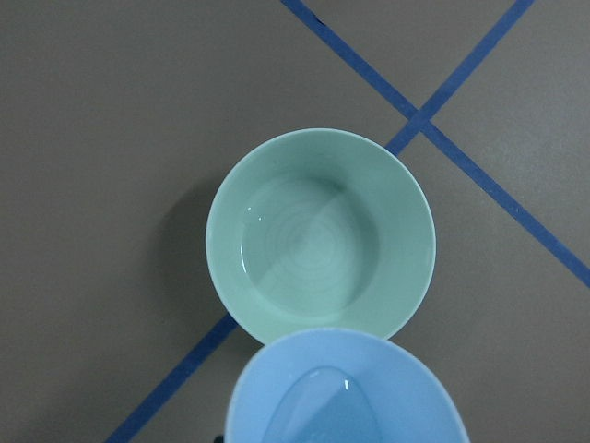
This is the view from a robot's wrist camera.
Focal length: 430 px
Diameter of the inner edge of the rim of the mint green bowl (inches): 4.4
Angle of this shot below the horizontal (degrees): 81
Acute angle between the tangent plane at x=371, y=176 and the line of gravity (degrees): 22
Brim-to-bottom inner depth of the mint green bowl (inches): 1.6
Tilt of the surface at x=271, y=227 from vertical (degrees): 86
